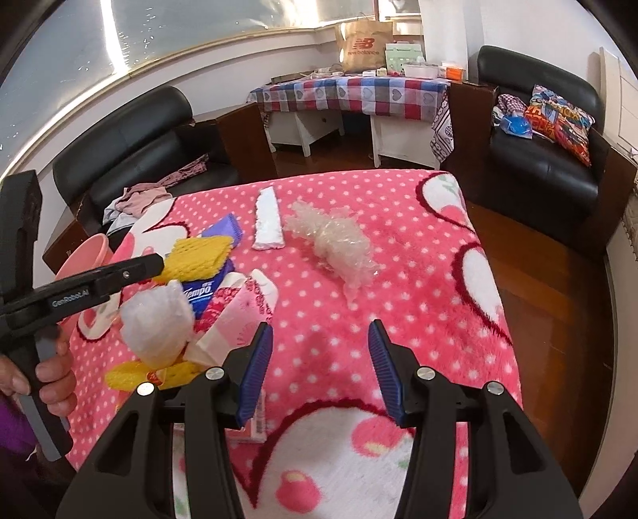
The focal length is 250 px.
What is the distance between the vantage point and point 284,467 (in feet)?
0.390

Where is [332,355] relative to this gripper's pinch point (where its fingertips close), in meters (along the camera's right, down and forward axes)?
(0.008, 0.032, 0.044)

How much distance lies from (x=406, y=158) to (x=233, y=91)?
1.221 metres

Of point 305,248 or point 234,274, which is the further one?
point 305,248

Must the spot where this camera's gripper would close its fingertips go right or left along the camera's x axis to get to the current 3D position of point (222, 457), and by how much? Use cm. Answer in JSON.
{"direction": "left", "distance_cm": 2.6}

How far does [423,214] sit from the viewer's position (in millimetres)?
239

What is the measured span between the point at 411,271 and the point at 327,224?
8.5 centimetres

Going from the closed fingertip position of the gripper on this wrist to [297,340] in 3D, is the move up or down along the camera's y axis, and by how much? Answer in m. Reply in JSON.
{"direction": "down", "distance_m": 0.024}

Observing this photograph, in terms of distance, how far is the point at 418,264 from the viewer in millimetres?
206

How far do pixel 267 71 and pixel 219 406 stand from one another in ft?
6.598

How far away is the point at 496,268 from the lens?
2.403 feet

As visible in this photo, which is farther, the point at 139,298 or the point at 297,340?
the point at 297,340

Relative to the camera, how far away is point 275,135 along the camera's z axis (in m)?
1.613

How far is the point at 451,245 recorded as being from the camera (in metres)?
0.206

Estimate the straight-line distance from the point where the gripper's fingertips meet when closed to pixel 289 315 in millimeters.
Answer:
79

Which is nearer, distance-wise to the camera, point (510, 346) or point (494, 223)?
point (510, 346)

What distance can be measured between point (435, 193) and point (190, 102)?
61.73 inches

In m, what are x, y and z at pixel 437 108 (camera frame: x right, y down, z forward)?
(0.503, -0.661, 0.811)

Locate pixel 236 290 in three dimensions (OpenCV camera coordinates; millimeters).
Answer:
(-69, 23, 195)

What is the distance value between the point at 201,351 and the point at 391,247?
18.4cm

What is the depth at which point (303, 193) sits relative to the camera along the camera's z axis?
11.85 inches

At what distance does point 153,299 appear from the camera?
0.144 meters

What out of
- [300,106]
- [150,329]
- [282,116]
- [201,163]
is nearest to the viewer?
[150,329]

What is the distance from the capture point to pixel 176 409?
0.199ft

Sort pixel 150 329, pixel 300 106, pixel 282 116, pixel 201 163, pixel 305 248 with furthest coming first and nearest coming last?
pixel 282 116 > pixel 300 106 > pixel 201 163 > pixel 305 248 > pixel 150 329

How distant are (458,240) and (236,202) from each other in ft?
0.925

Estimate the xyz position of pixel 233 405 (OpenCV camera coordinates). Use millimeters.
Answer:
(-28, 45, 66)
